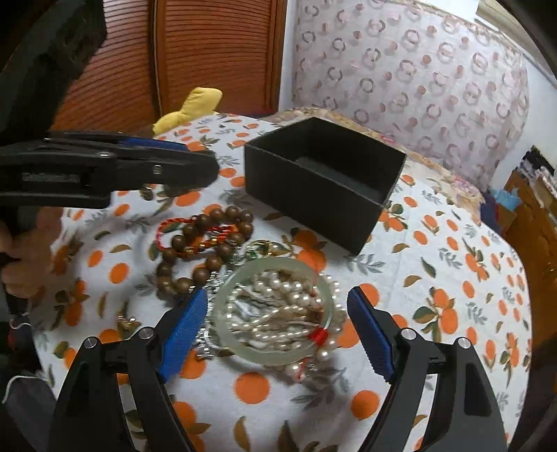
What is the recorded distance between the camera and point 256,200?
0.695 feet

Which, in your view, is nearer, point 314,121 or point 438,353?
point 438,353

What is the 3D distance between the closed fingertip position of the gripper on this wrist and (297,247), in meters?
0.056

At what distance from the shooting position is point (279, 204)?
0.641 feet

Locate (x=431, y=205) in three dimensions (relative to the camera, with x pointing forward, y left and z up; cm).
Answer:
(23.4, -20.8, 3.9)

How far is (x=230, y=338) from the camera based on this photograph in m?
0.106

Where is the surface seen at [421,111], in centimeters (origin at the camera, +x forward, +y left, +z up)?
(131.9, -125.0, 107.2)

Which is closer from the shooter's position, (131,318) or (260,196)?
(131,318)

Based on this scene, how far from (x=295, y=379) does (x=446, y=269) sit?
181mm

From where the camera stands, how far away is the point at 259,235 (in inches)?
7.19

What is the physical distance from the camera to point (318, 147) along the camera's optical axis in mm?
260

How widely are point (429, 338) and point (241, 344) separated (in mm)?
142

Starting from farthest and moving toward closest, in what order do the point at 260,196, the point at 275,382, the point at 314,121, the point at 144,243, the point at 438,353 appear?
the point at 314,121, the point at 260,196, the point at 144,243, the point at 275,382, the point at 438,353

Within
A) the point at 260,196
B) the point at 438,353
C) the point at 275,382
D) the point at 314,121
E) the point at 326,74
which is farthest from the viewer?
the point at 326,74

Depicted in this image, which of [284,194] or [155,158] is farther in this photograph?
[284,194]

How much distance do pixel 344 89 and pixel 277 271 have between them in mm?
2111

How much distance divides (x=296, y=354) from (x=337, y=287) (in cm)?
6.8

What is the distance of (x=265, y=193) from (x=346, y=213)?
7.9 centimetres

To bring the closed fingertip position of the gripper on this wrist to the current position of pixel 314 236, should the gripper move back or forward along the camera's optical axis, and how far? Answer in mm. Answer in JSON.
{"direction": "forward", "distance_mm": 56}

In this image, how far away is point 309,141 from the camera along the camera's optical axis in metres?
0.261

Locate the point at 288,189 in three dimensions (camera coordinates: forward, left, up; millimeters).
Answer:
(176, -10, 38)

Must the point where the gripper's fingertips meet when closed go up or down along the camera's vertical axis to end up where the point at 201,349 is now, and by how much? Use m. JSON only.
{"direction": "down", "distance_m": 0.036}

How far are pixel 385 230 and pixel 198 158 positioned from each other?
0.590ft

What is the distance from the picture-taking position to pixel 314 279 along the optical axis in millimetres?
137

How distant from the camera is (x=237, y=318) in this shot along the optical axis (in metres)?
0.133

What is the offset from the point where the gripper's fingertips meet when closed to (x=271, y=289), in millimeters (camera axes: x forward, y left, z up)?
(13, 5, -1)

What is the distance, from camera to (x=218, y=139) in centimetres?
31.0
